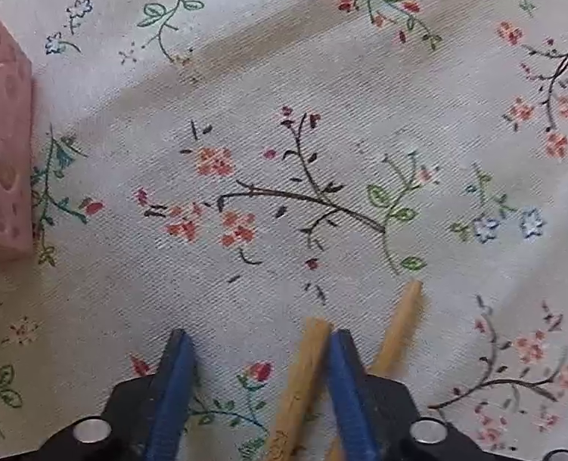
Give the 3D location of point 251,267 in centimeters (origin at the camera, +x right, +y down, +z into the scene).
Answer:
(-0.9, 1.0, 12.8)

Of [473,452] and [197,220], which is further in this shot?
[197,220]

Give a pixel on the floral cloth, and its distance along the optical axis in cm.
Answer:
[339,54], 13.9 cm

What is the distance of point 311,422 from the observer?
0.401 feet

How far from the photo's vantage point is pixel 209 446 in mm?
119

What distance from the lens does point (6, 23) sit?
0.443 feet

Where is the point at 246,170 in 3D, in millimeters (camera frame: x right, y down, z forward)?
(-10, -17, 132)

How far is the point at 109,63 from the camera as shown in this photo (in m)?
0.134

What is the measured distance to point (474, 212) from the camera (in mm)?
135

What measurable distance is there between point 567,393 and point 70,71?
19.6cm

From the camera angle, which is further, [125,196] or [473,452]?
[125,196]

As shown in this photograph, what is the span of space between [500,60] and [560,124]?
0.031m

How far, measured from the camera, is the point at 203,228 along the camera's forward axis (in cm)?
12.8

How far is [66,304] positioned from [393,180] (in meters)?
0.102

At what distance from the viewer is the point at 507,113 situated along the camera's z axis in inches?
5.56

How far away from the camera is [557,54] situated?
0.148 meters

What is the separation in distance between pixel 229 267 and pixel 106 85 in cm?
6.8
